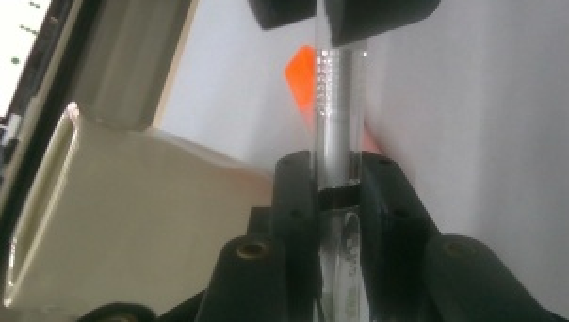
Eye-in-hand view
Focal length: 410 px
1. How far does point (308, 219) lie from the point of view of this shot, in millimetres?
About 79 mm.
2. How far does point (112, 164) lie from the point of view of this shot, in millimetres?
About 157 mm.
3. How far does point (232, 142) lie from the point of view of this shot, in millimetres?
About 295 mm.
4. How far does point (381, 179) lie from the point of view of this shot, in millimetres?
About 91 mm.
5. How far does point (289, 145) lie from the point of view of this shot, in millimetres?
About 237 mm.
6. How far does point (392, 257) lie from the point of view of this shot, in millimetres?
About 75 mm.
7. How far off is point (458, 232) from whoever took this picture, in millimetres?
That's 140 mm.
